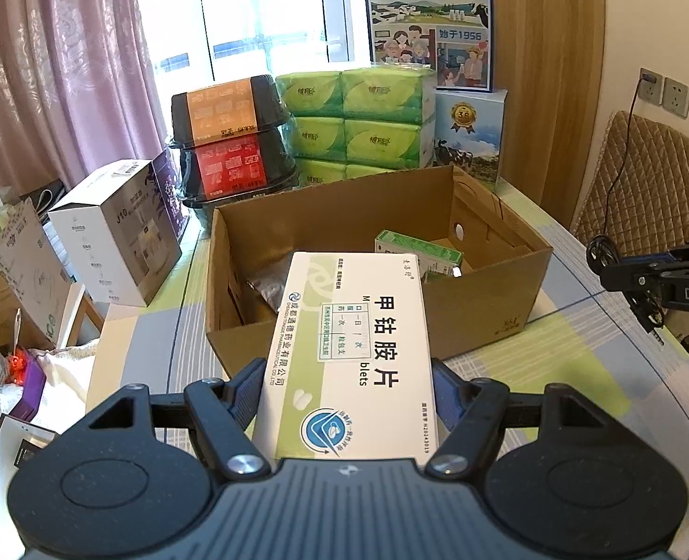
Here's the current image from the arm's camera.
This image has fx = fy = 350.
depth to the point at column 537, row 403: 8.6cm
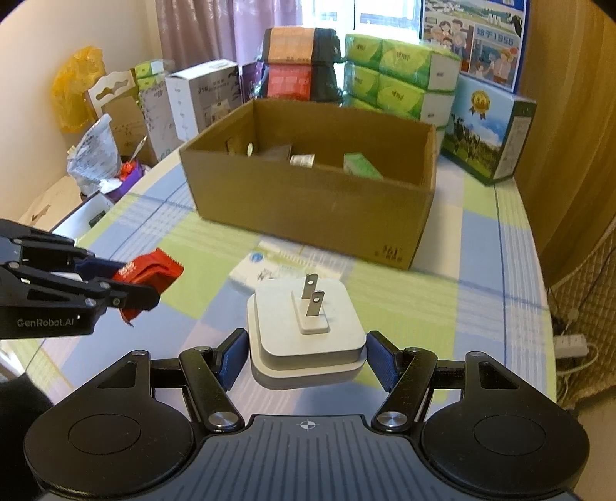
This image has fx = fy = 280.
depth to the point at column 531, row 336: 29.3cm
